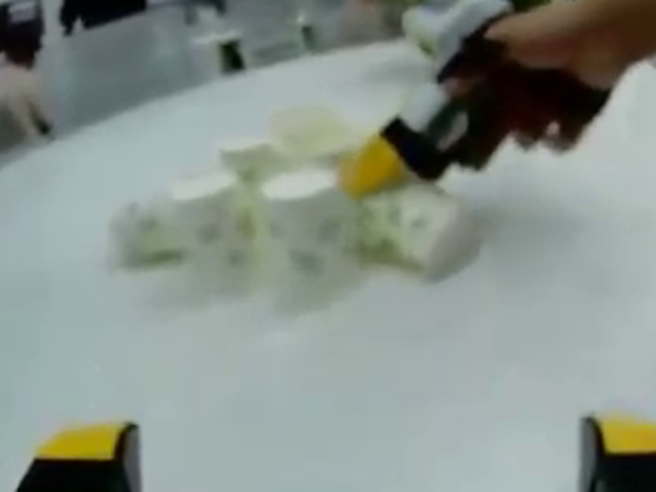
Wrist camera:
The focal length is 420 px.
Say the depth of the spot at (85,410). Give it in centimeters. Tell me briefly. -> The camera is separated from the spot at (85,410) by 23.2 centimeters.
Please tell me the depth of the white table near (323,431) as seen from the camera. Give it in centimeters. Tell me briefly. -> The distance between the lens and the white table near (323,431) is 20.9 centimeters.
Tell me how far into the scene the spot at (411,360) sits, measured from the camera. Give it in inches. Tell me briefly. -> The spot at (411,360) has a depth from the camera of 9.5 inches.
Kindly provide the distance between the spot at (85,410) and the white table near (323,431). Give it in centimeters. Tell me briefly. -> Between the spot at (85,410) and the white table near (323,431), the distance is 16.2 centimeters.
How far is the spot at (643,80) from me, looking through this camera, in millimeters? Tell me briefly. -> The estimated depth of the spot at (643,80) from the camera is 796 millimeters.
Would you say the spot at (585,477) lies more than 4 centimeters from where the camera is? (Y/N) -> Y
